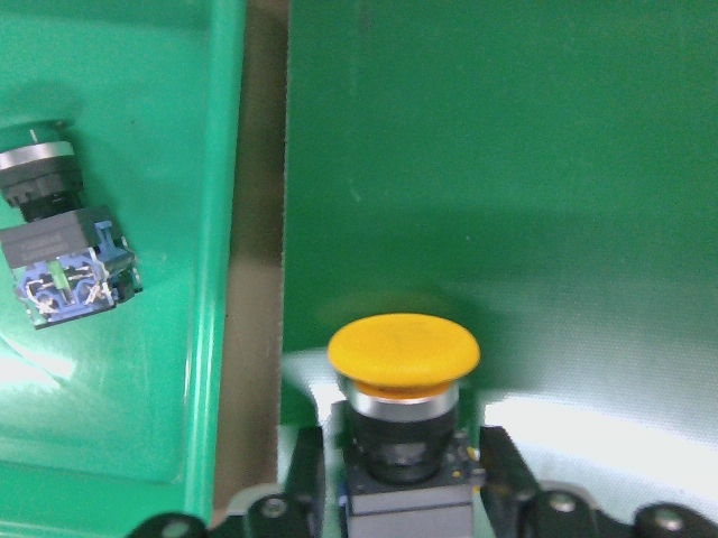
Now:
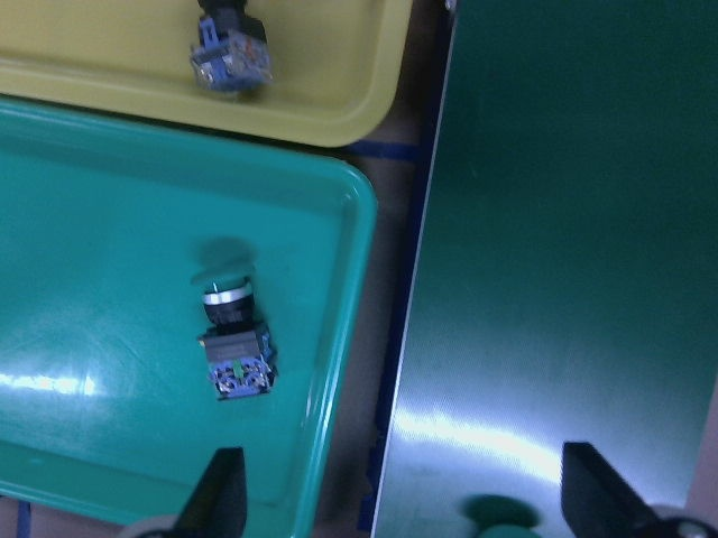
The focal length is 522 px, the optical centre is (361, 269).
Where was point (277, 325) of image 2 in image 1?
[130, 215]
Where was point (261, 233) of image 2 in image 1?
[87, 70]
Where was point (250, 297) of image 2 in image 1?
[70, 163]
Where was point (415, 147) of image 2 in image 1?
out of view
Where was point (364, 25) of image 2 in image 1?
out of view
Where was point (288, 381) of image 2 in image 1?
[159, 298]
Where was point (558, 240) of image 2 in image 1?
out of view
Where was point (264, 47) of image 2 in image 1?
out of view
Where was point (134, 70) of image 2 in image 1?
out of view
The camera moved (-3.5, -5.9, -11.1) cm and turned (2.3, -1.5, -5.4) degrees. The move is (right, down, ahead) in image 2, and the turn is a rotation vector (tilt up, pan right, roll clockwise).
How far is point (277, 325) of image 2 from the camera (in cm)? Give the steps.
Same point in image 1: (130, 215)
Lens distortion: small
Without the rotation = (130, 215) rotated by (-2.3, 1.5, 5.4) degrees = (152, 216)
Disparity in x = 152 − 277 = -125 px
Pixels from centre = 152 − 361 = -209 px
Depth = (focal length × move right − pixels from centre × move ahead) ÷ disparity = (522 × (-3.5) − (-209) × (-11.1)) ÷ (-125) = (-1827 − 2319.9) ÷ (-125) = -4146.9 ÷ (-125) = 33.2 cm
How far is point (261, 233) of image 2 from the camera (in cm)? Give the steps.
Same point in image 1: (87, 70)
Lens distortion: small
Without the rotation = (87, 70) rotated by (-2.3, 1.5, 5.4) degrees = (126, 73)
Disparity in y = 73 − 233 = -160 px
Pixels from centre = 73 − 269 = -196 px
Depth = (focal length × move down − pixels from centre × move ahead) ÷ disparity = (522 × (-5.9) − (-196) × (-11.1)) ÷ (-160) = (-3079.8 − 2175.6) ÷ (-160) = -5255.4 ÷ (-160) = 32.8 cm
